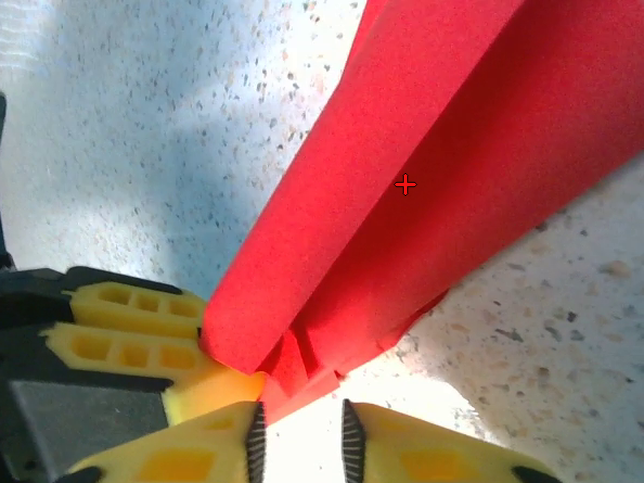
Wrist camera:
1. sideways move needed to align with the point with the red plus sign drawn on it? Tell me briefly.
Probably 20 millimeters right.
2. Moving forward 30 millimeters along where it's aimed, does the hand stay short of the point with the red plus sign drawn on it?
no
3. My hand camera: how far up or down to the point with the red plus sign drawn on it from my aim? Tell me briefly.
Offset is 49 millimeters up.
